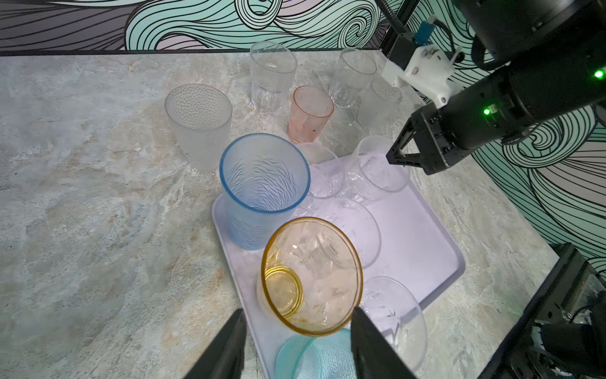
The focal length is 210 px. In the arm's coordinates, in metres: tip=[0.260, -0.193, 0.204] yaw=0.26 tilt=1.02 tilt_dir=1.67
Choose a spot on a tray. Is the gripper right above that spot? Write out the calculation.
Tray: at (419, 258)
Where the gripper would land: (273, 322)
Gap right in the picture ≈ 0.276 m
Gap up in the picture ≈ 0.095 m
Picture right, in the arm's axes = (cos(yaw), sin(yaw)) = (cos(0.26), sin(0.26)) = (0.966, 0.257)
Picture up, in the arm's axes = (-sin(yaw), cos(yaw)) = (-0.257, 0.966)
Move = gap right × picture right + gap up × picture up = 0.276 × (0.966, 0.257) + 0.095 × (-0.257, 0.966) = (0.242, 0.163) m
New position = tip + move = (0.260, -0.193) + (0.242, 0.163) = (0.502, -0.030) m
Length of the move = √(0.242² + 0.163²) = 0.292 m
Lined up (within 0.02 m)? 0.292 ≥ 0.02, so no
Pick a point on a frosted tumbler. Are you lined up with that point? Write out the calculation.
Frosted tumbler: at (257, 211)
Where the gripper would land: (273, 322)
Gap right in the picture ≈ -0.017 m
Gap up in the picture ≈ 0.075 m
Picture right, in the arm's axes = (cos(yaw), sin(yaw)) = (cos(0.26), sin(0.26)) = (0.966, 0.257)
Picture up, in the arm's axes = (-sin(yaw), cos(yaw)) = (-0.257, 0.966)
Move = gap right × picture right + gap up × picture up = -0.017 × (0.966, 0.257) + 0.075 × (-0.257, 0.966) = (-0.036, 0.068) m
New position = tip + move = (0.260, -0.193) + (-0.036, 0.068) = (0.224, -0.125) m
Length of the move = √((-0.036)² + 0.068²) = 0.077 m
Lined up (within 0.02 m)? 0.077 ≥ 0.02, so no
